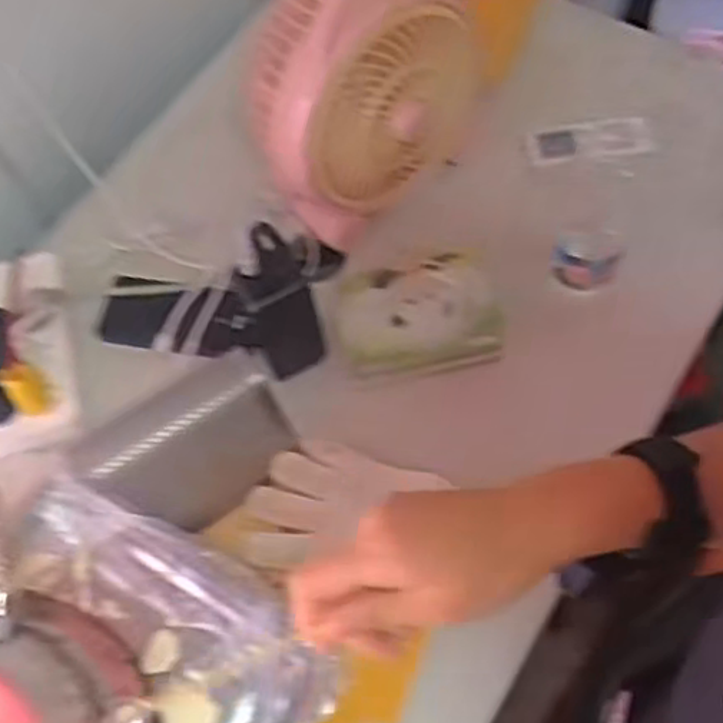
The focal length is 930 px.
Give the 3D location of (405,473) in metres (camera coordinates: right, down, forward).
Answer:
(0.037, 0.092, 0.770)

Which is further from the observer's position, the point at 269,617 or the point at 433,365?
the point at 433,365

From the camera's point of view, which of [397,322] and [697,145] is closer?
[397,322]

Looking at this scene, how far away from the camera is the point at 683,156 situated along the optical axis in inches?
35.20

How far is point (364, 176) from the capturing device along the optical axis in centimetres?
83.6

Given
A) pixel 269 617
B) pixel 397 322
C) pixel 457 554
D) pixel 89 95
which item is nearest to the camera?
pixel 457 554

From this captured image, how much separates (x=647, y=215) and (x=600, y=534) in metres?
0.502

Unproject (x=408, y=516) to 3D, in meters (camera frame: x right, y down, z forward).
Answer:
(0.022, 0.073, 0.441)

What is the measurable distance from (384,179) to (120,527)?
39.0 cm

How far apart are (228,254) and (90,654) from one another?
46.0 centimetres

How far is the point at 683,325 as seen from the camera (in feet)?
2.680

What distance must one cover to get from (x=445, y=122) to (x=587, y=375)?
0.852 feet

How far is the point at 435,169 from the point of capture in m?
0.891

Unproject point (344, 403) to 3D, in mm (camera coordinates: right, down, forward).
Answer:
(-15, 37, 824)

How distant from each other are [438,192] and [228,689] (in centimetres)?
49.2

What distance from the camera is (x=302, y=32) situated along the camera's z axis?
2.466 feet

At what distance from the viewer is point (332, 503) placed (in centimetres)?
75.9

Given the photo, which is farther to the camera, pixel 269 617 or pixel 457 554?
pixel 269 617

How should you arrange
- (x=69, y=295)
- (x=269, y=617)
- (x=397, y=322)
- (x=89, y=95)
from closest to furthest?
(x=269, y=617) < (x=397, y=322) < (x=69, y=295) < (x=89, y=95)

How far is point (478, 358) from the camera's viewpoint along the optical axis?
0.812 m

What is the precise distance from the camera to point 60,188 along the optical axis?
980mm

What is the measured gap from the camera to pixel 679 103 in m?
0.915

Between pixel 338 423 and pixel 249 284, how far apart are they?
0.164m
